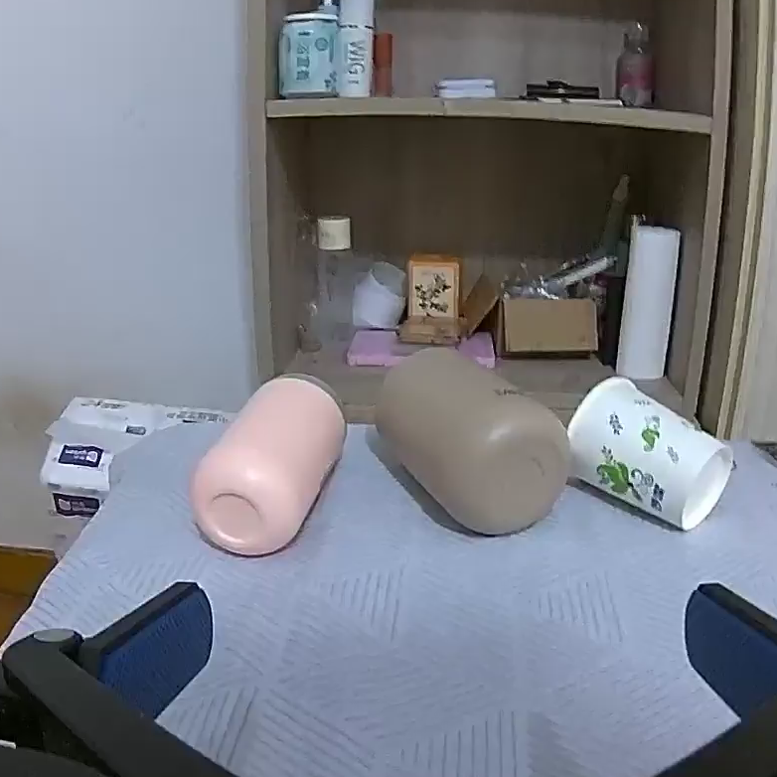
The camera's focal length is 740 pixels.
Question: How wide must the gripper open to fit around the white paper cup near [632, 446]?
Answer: ~2.3 inches

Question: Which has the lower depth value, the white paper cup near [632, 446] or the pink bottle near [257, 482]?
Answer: the pink bottle

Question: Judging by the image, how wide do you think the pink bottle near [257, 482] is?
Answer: ~2.3 inches

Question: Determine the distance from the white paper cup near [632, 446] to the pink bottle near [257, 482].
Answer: ~8.0 inches

